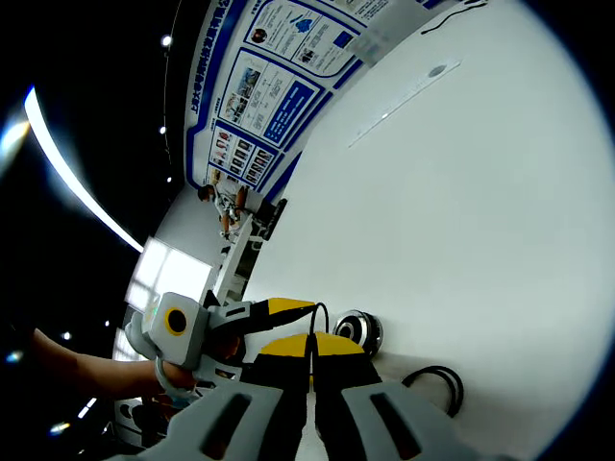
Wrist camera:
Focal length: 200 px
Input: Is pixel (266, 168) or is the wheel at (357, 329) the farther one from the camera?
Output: pixel (266, 168)
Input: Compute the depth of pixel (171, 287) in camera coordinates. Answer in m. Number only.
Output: 3.544
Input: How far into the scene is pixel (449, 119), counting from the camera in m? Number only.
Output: 0.159
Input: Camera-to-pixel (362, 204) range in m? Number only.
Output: 0.250
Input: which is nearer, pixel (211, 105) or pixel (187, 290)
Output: pixel (211, 105)
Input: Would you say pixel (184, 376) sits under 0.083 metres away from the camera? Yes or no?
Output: No.
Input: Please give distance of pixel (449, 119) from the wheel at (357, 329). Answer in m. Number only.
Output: 0.233
